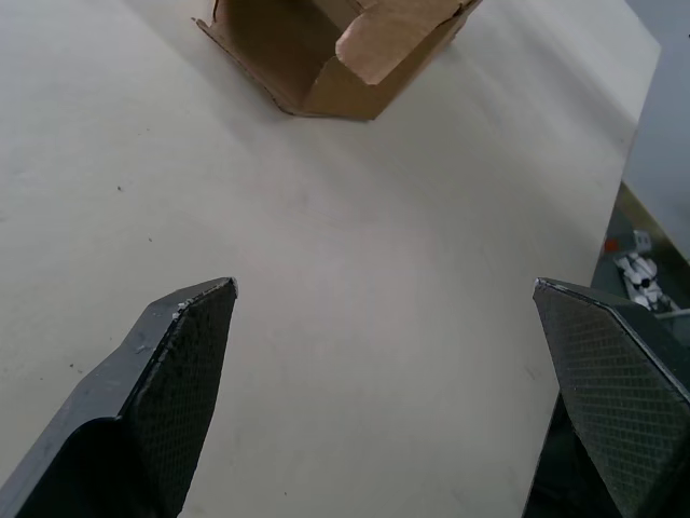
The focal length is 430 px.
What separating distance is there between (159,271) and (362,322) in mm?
67

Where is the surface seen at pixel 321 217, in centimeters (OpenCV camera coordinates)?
(-0.9, -1.5, 15.8)

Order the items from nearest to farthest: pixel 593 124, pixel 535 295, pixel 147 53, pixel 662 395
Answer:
1. pixel 662 395
2. pixel 535 295
3. pixel 147 53
4. pixel 593 124

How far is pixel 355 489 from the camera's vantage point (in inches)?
4.65

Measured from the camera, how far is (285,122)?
0.556ft

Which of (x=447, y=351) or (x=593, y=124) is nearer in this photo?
(x=447, y=351)

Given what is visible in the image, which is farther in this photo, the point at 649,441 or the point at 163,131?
the point at 163,131

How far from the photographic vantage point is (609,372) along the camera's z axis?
7.1 centimetres

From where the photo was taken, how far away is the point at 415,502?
126mm

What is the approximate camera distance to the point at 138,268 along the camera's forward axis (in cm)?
11.7

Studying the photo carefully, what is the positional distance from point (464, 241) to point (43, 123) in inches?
6.38

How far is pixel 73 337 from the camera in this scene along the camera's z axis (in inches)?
4.05

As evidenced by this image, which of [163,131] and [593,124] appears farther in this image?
[593,124]

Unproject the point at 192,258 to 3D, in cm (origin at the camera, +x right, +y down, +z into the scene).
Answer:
(-4.5, 0.0, 12.6)

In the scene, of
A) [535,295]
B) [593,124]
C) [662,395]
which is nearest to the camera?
[662,395]

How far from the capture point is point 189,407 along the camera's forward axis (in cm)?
7.1

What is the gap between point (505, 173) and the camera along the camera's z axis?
0.776 ft

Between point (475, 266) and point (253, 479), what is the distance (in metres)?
0.130

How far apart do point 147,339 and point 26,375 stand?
0.173 ft

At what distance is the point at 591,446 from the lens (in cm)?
7.7

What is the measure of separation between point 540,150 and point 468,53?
0.262 ft

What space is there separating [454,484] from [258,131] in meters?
0.141

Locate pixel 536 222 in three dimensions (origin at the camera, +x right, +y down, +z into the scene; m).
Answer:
(0.105, -0.019, 0.231)
